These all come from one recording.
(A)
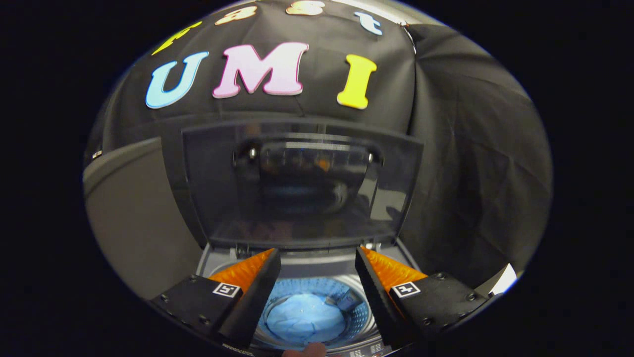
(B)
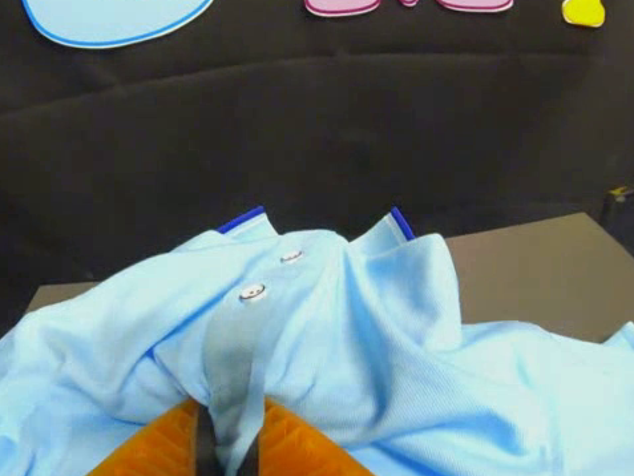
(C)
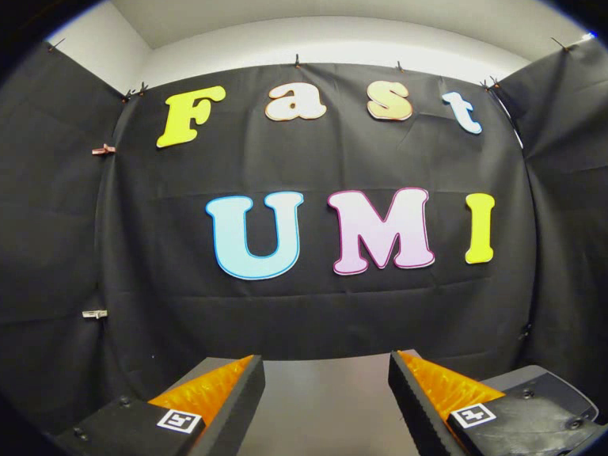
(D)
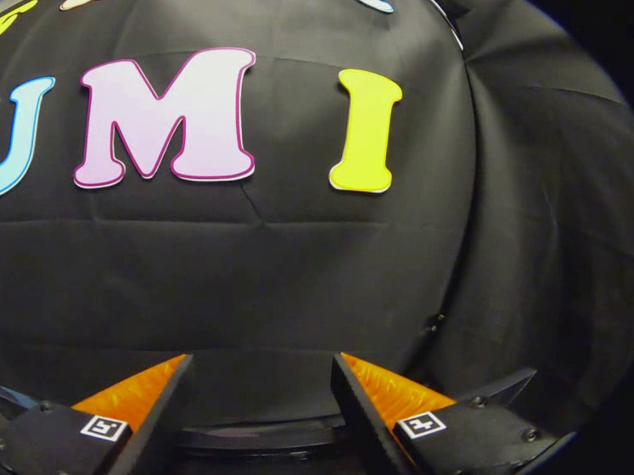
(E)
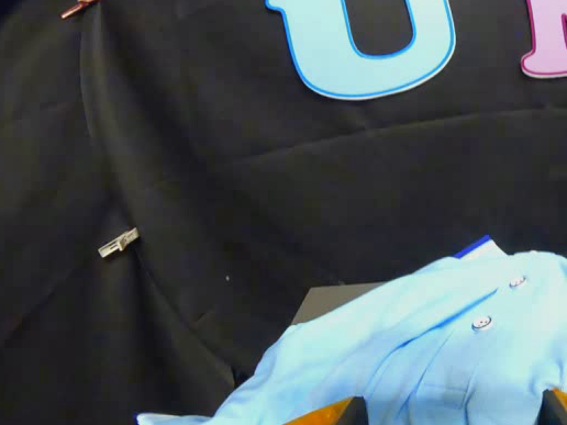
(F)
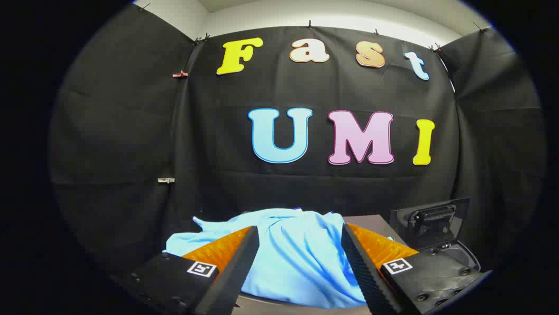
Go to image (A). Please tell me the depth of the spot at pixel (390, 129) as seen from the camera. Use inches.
26.7 inches
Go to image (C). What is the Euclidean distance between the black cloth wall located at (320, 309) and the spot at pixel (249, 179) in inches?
20.2 inches
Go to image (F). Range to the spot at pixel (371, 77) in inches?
27.8 inches
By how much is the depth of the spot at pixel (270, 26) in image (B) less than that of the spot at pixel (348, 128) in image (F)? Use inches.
9.7 inches
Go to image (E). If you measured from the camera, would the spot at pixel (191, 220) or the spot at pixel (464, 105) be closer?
the spot at pixel (464, 105)
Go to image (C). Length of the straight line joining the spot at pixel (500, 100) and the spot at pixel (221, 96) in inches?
49.6 inches
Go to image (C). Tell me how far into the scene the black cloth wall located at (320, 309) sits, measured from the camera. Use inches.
28.5 inches
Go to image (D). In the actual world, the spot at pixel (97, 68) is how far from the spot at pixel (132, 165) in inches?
10.7 inches
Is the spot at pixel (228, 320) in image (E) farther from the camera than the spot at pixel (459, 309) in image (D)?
yes
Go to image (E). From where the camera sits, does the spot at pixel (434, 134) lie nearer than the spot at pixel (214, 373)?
yes
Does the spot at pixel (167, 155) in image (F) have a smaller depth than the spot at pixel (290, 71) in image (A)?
no
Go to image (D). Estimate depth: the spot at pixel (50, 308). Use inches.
14.4 inches
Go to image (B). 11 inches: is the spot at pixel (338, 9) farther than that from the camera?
yes
